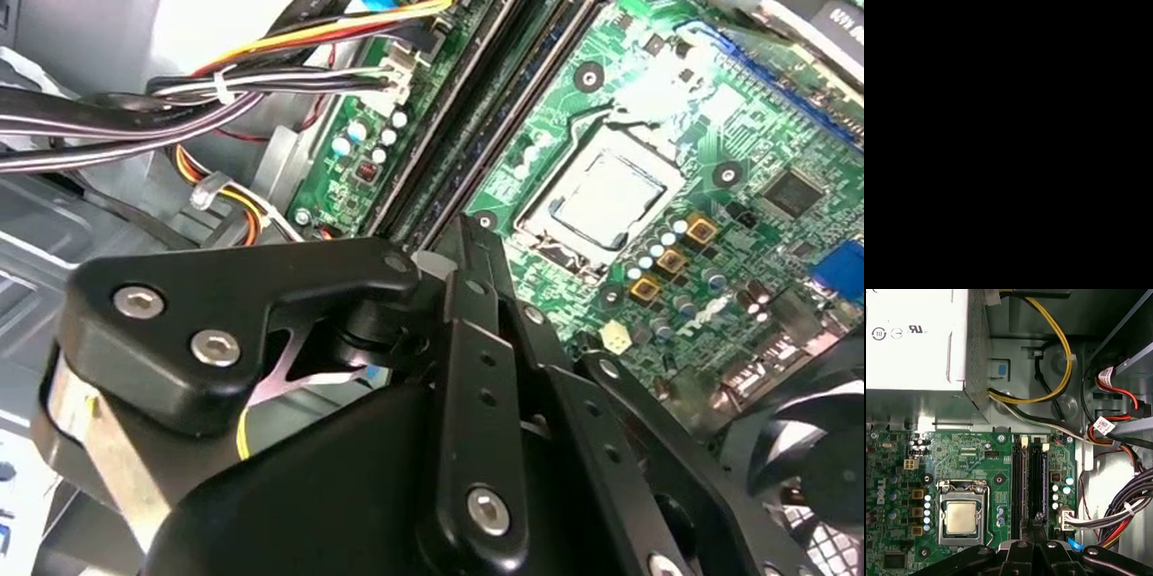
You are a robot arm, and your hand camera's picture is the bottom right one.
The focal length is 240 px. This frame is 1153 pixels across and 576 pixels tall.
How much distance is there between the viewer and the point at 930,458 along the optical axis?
0.25 metres

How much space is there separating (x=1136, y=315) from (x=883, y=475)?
0.27m

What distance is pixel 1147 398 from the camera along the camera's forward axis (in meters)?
0.26

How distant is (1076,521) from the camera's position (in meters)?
0.21

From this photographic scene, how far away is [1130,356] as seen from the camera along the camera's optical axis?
176mm

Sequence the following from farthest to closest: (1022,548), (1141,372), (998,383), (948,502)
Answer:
(998,383) > (948,502) > (1141,372) > (1022,548)

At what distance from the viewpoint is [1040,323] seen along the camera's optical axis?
23.4cm

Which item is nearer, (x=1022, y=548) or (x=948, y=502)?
(x=1022, y=548)

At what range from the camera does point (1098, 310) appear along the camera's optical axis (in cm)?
20.4

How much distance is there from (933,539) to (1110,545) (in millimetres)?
170

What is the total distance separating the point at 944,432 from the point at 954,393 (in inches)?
5.62

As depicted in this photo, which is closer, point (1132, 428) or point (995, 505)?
point (1132, 428)

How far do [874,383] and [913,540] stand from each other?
189mm

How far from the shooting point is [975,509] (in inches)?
9.41

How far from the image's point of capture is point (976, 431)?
0.25 meters

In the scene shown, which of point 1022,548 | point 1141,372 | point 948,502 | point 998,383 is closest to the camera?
point 1022,548

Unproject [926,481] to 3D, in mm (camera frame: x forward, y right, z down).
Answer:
(246, -86, 50)

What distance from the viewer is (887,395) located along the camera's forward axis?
12.5cm

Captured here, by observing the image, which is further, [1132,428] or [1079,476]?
[1079,476]

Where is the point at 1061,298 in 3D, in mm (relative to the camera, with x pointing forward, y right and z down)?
(189, 41, -107)

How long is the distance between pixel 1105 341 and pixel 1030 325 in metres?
0.08

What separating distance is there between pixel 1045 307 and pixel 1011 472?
0.16 m

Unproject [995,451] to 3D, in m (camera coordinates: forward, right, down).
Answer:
(0.244, -0.015, 0.019)
